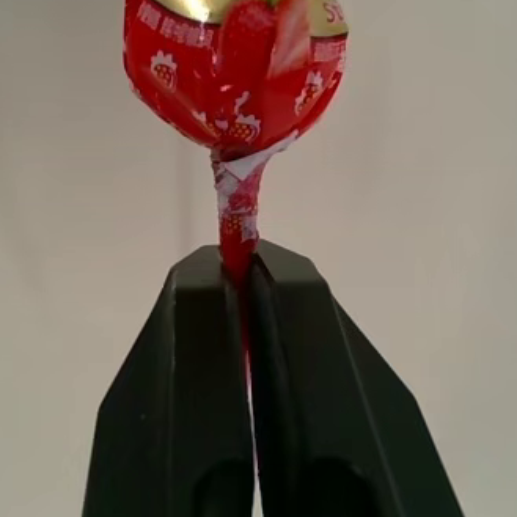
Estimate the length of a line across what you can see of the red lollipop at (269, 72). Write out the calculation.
Real size ≈ 2.7 cm
Edge pixels: (172, 126), (348, 29)
Size in the image = √((348 - 172)² + (126 - 29)²) = 201 px
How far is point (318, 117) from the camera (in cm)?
8.3
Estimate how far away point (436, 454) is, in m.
0.06
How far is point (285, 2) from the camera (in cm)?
7.6
